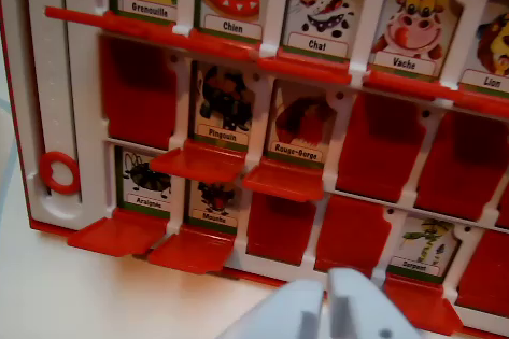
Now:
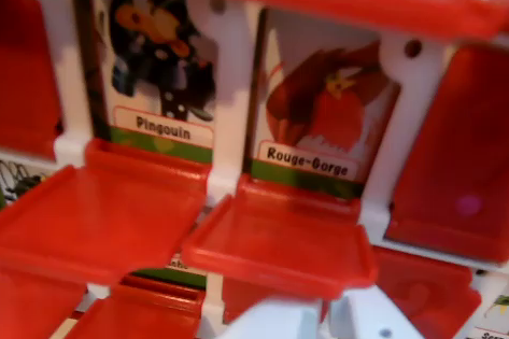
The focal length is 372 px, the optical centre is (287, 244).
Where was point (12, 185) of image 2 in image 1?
[129, 168]
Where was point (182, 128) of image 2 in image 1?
[232, 134]
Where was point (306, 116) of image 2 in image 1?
[295, 128]
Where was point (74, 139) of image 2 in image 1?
[179, 137]
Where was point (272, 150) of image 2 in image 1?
[278, 145]
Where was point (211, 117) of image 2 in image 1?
[248, 129]
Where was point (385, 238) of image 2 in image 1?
[336, 188]
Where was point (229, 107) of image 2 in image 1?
[258, 120]
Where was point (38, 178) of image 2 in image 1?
[146, 163]
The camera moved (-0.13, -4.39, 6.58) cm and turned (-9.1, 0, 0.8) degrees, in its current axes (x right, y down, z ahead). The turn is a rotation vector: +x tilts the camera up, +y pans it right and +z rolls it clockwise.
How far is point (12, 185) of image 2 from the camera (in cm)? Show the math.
Match in image 1: (129, 168)
Lens distortion: small
Corrected for the turn = (129, 168) rotated by (9.1, 0, -0.8) degrees = (120, 106)
Parallax in x = 120 - 12 = 108 px
Pixels from centre = 120 - 287 = -167 px
Depth = (focal length · move right - pixels from centre · move ahead) / parallax = (372 · (-0.13) - (-167) · 6.58) / 108 = (-48.36 - (-1098.86)) / 108 = 1050.5 / 108 = 9.7 cm
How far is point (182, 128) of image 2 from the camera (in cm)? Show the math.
Match in image 1: (232, 134)
Lens distortion: small
Corrected for the turn = (232, 134) rotated by (9.1, 0, -0.8) degrees = (226, 67)
Parallax in y = 67 - 128 = -61 px
Pixels from centre = 67 - 244 = -177 px
Depth = (focal length · move down - pixels from centre · move ahead) / parallax = (372 · (-4.39) - (-177) · 6.58) / (-61) = (-1633.08 - (-1164.66)) / (-61) = -468.42 / (-61) = 7.7 cm
